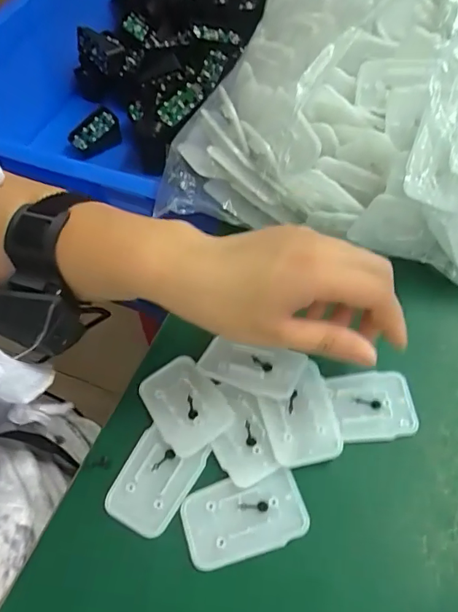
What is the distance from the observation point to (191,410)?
0.973 feet

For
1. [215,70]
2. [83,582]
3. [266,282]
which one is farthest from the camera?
[215,70]

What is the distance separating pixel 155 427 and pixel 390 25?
1.077ft

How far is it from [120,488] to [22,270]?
0.147 meters

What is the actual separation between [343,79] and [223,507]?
308 millimetres

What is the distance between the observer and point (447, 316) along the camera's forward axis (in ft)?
1.087

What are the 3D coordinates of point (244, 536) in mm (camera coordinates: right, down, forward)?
(9, 132, 258)

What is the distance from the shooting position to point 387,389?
294mm

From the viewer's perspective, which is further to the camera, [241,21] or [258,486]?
[241,21]

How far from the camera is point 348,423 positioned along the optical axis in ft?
0.935

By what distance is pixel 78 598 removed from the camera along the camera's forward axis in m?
0.378

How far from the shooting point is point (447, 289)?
328 millimetres

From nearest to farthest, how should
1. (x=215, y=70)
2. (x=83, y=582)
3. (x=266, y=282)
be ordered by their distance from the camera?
(x=266, y=282)
(x=83, y=582)
(x=215, y=70)

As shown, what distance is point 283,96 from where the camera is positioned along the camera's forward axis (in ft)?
1.140

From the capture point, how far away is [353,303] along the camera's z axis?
0.239m

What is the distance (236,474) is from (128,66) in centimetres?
58.8

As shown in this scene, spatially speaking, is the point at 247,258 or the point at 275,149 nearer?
the point at 247,258

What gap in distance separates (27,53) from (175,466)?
65.6 cm

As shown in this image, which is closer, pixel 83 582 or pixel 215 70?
pixel 83 582

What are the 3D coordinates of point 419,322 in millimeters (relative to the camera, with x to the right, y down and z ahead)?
(142, 13, 342)

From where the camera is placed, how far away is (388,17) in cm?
34.1

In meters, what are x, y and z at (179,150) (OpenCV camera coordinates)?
(-0.039, -0.124, 0.378)

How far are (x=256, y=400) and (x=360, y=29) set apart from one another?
0.279 meters
